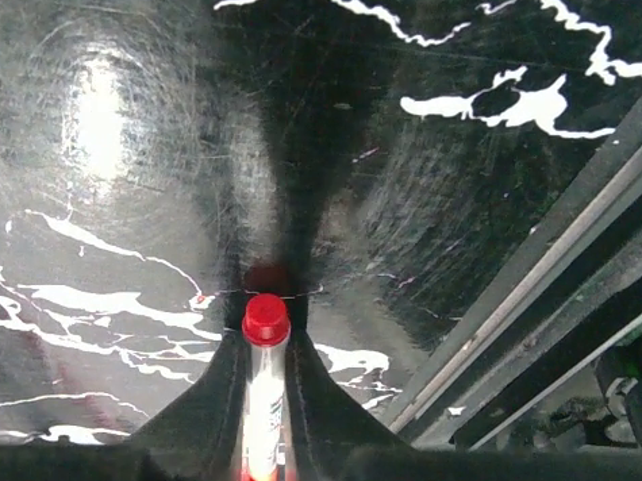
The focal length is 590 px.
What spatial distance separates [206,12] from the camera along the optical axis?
7.9 cm

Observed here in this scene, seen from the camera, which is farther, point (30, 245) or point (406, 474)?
point (30, 245)

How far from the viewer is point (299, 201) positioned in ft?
0.360

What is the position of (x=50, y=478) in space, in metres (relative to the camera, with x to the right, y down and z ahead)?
(-0.015, 0.013, 0.031)

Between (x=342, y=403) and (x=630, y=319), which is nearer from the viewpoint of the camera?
(x=342, y=403)

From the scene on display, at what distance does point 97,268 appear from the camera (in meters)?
0.121

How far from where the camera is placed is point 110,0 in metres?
0.077

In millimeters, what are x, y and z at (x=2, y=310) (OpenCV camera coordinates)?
(-74, 16, 130)

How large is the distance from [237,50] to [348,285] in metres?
0.063

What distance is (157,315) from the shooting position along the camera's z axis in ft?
0.448

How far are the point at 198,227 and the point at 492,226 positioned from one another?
5.8cm

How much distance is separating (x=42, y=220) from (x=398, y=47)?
72 millimetres

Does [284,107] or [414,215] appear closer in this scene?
[284,107]

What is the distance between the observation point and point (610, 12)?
0.279 feet

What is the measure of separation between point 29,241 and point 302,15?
70 millimetres

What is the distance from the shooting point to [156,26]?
80mm

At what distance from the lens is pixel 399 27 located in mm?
84

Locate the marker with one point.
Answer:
(264, 393)
